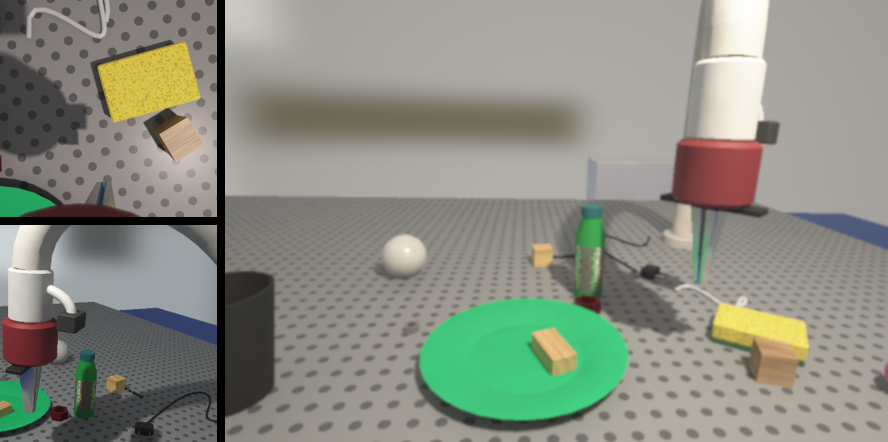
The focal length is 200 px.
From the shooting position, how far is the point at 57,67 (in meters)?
0.23

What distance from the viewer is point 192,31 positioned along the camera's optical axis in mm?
222

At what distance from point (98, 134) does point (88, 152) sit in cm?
2.5

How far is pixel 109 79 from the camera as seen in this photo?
202mm

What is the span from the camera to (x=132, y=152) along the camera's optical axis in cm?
23.0

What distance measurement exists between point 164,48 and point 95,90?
0.09 metres

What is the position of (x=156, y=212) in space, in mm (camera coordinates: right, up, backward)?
(57, -124, -231)

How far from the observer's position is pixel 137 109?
20.2 centimetres

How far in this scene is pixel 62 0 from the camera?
228 mm

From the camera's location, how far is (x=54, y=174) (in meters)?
0.23

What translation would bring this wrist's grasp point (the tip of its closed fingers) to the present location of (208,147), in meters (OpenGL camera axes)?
(0.121, 0.014, -0.083)

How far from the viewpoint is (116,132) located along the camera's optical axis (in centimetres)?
23.0

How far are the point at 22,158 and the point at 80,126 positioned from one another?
79 mm

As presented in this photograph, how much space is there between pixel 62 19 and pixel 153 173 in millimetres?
206

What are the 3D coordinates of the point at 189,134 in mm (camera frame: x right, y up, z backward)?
(82, -27, -193)

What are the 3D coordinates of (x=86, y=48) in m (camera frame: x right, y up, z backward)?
(-0.025, 0.070, -0.228)

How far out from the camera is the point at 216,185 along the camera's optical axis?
0.23 metres

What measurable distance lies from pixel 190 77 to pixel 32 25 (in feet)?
0.61
